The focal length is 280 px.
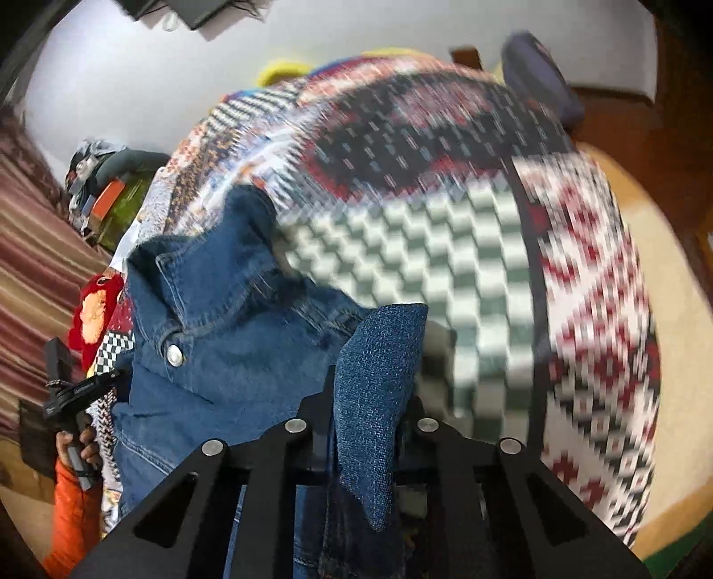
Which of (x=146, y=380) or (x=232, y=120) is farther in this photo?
(x=232, y=120)

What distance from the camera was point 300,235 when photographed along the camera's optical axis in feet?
0.68

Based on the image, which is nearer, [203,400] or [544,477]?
[544,477]

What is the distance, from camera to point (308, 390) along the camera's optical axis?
0.15m

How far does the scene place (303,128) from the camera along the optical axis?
0.26 meters

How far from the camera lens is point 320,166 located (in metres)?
0.22

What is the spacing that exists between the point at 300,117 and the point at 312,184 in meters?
0.14

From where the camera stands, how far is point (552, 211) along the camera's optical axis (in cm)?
12.4

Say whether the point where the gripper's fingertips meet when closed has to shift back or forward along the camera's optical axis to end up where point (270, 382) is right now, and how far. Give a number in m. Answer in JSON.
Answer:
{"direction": "forward", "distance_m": 0.028}

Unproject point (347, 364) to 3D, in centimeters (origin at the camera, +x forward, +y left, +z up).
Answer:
(9.3, 0.4, -2.2)

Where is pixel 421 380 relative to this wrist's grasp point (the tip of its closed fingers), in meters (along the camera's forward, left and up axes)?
(0.000, -0.030, -0.003)

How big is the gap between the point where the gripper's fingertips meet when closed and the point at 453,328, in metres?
0.05

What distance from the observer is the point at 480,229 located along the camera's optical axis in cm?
14.4

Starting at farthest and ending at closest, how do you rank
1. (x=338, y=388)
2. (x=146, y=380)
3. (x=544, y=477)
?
(x=146, y=380)
(x=338, y=388)
(x=544, y=477)

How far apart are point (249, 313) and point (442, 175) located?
0.536 ft

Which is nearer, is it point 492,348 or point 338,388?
point 338,388

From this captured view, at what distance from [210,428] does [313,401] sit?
0.13 m

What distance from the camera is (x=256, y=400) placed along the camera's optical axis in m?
0.16

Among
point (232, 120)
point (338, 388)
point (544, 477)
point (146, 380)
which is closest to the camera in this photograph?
point (544, 477)

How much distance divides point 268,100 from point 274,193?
1.115 ft

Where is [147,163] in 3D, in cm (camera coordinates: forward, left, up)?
(112.0, 127.1, 82.0)

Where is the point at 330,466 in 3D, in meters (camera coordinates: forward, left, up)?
(0.068, 0.008, -0.048)

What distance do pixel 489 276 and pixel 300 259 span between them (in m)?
0.13

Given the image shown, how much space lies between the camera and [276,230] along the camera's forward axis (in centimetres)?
21.7

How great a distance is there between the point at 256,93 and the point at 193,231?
1.363ft

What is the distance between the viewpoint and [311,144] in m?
0.24

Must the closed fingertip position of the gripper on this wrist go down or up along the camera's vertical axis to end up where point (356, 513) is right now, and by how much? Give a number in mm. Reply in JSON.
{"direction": "down", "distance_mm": 26}
